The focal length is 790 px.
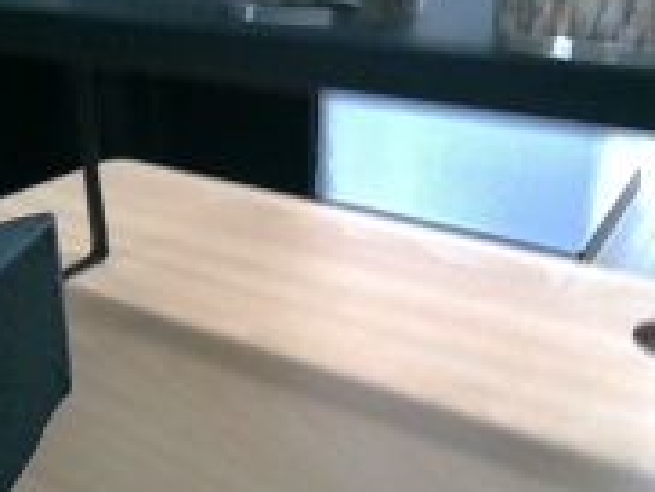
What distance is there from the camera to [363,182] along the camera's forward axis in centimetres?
212.6

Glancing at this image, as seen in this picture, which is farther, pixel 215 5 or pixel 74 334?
pixel 74 334

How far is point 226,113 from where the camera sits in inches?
66.85

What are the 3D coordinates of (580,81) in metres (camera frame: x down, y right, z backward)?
(-0.036, 0.055, -0.171)

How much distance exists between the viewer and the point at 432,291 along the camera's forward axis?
541mm

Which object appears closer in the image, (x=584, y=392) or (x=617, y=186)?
(x=584, y=392)

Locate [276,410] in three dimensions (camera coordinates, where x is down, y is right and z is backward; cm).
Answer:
(8.6, -2.7, -41.8)

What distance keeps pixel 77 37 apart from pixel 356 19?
0.089 meters

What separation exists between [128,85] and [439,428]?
1.412 metres

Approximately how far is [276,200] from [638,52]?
1.757 feet

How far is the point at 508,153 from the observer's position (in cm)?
190.5

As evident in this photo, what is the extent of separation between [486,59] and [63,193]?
23.51 inches

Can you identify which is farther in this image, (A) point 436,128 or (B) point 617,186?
(B) point 617,186

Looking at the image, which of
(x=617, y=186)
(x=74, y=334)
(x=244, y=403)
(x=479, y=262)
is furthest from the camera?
(x=617, y=186)

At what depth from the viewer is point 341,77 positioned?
0.201 meters

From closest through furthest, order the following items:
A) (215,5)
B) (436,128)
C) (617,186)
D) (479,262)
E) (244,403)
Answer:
(215,5)
(244,403)
(479,262)
(436,128)
(617,186)

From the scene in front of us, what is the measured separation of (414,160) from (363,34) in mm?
1842

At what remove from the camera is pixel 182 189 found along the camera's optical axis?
718 mm

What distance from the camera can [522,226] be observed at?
196.5 cm

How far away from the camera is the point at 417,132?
1.992 metres

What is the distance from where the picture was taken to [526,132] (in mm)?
1865

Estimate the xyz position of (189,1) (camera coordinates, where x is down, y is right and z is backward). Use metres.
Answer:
(-0.082, -0.046, -0.261)

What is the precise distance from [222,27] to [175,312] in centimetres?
31.9
